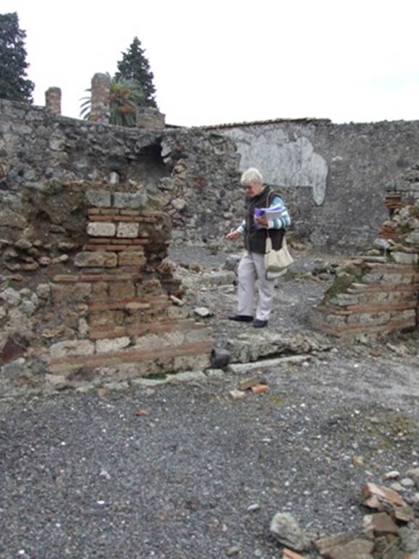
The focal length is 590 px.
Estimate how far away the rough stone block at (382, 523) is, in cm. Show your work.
Edges: (362, 527), (398, 526)
Real span ≈ 18.5 cm
Apparent span = √((398 − 362)² + (527 − 526)²) = 36 px
Distance from the camera = focal length × real span / apparent span = 590 × 18.5 / 36 = 303.2 cm
